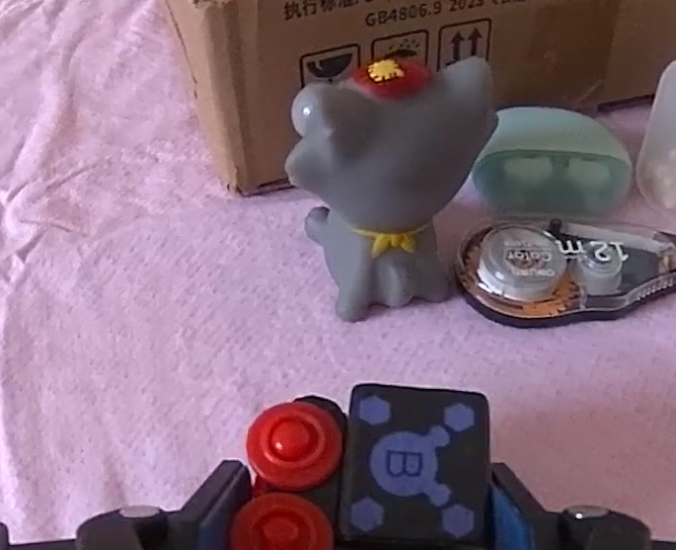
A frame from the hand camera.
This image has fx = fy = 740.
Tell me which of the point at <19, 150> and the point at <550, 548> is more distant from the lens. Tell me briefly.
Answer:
The point at <19, 150> is more distant.
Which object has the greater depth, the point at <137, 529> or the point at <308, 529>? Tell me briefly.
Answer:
The point at <308, 529>, I'd say.
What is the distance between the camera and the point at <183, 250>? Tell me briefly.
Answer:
0.233 m or so.
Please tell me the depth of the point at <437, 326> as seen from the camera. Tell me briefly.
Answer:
Roughly 0.211 m from the viewpoint.
